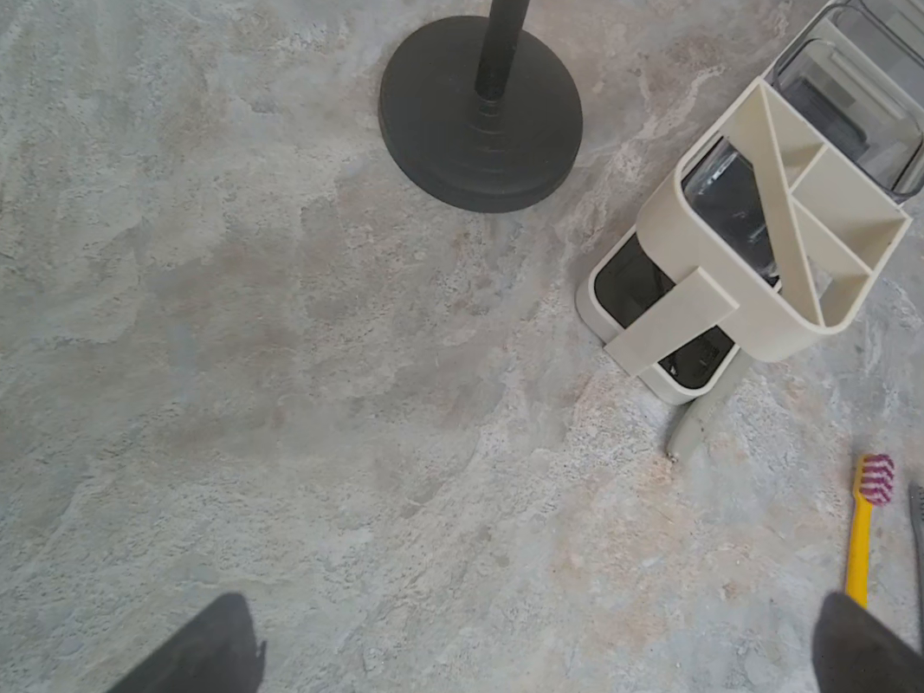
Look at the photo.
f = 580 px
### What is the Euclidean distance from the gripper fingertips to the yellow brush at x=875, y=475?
263mm

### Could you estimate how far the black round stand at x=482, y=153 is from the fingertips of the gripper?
236mm

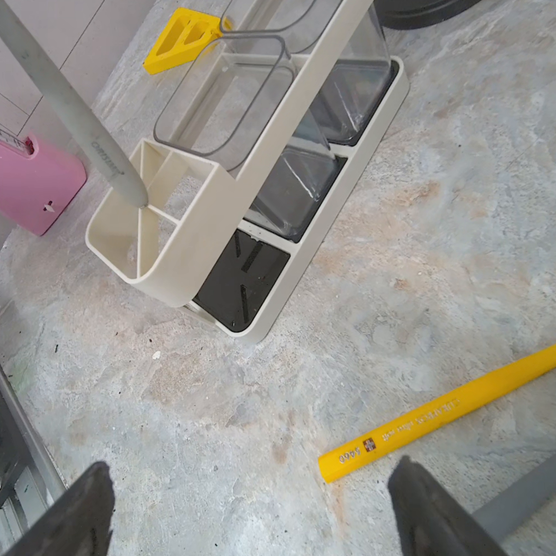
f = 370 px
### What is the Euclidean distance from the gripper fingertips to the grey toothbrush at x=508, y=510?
148mm

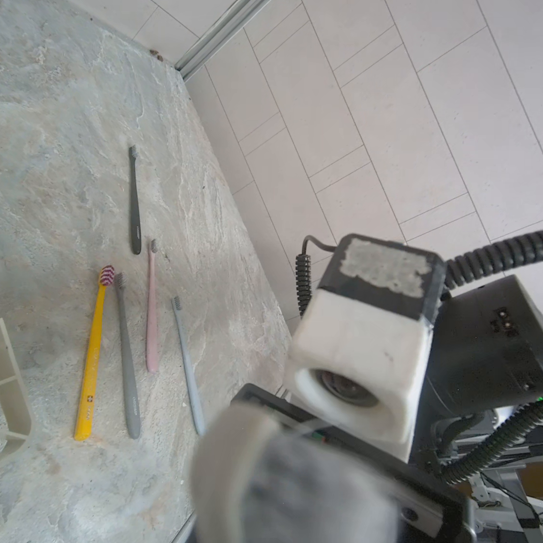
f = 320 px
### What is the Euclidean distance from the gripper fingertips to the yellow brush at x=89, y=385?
288mm

